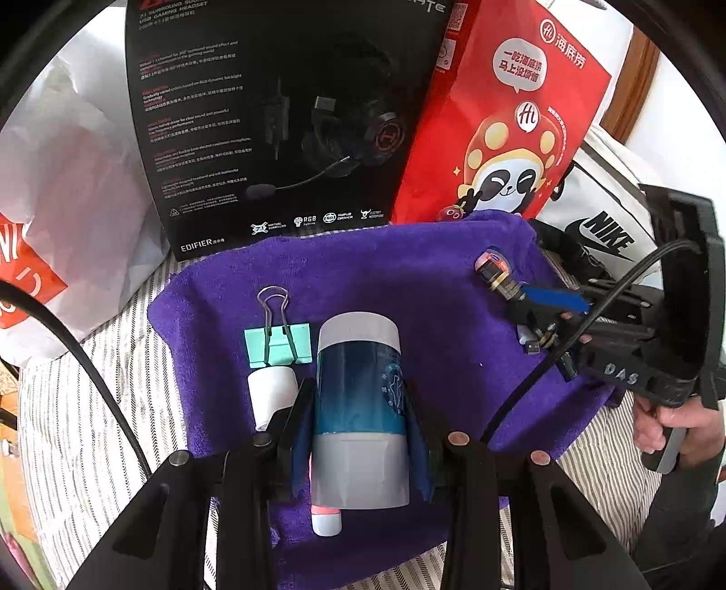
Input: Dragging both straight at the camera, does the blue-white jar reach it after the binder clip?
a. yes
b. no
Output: b.
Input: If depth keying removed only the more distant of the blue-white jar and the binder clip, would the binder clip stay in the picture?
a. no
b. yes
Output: a.
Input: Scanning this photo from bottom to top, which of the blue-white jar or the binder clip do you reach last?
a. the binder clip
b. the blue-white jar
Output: a.
